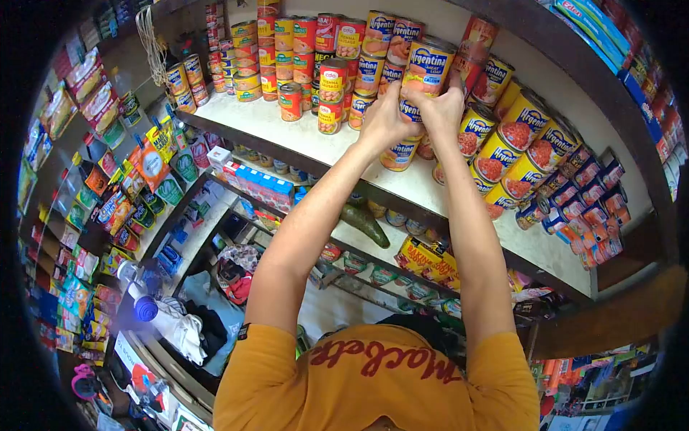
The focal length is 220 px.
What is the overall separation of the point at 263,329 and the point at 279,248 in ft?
0.351

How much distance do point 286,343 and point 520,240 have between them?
52.1 cm

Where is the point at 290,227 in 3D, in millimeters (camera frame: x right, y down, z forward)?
(-72, 15, 286)

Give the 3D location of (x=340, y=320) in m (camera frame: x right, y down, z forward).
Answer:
(-0.028, 0.626, 1.219)

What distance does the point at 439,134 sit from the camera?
267 mm

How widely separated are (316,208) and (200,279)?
3.010 feet

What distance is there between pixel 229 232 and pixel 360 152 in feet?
3.878

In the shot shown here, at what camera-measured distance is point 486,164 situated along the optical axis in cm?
33.1

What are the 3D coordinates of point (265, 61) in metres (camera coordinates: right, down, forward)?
(-0.204, -0.383, 0.432)

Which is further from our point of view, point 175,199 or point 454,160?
point 175,199

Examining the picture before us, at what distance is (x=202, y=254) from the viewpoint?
96.8 cm

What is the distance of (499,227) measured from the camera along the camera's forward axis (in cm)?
40.7

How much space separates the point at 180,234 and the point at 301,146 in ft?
2.993

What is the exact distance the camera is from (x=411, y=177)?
1.481ft

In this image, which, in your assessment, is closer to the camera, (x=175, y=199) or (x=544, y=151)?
(x=544, y=151)

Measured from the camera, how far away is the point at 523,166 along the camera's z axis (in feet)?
0.957

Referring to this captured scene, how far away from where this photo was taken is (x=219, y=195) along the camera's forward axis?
1038 mm

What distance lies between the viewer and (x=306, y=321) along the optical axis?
4.034 feet

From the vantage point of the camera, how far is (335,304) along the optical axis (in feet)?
4.201

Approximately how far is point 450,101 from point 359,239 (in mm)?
515
